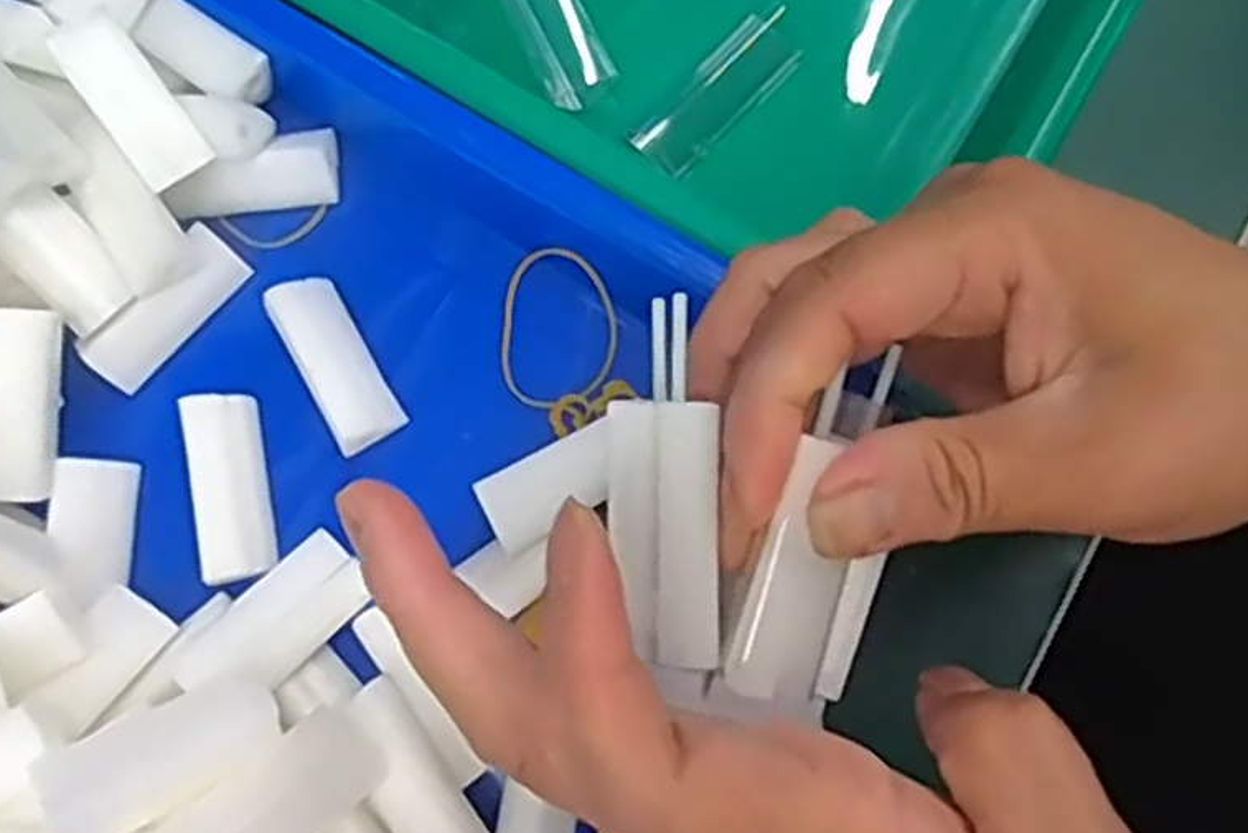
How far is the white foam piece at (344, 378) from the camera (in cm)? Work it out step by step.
Endpoints: (288, 281), (377, 444)
True size: about 4.8 cm
Size in pixels = sqrt((377 - 288)^2 + (444 - 281)^2) = 186 px
Focal length: about 1090 px
Distance from the camera = focal length * true size / size in pixels = 1090 * 4.8 / 186 = 28.1 cm
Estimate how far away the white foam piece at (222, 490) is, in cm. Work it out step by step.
Endpoints: (216, 393), (243, 583)
True size: about 4.8 cm
Size in pixels = sqrt((243 - 216)^2 + (583 - 393)^2) = 192 px
Distance from the camera = focal length * true size / size in pixels = 1090 * 4.8 / 192 = 27.2 cm
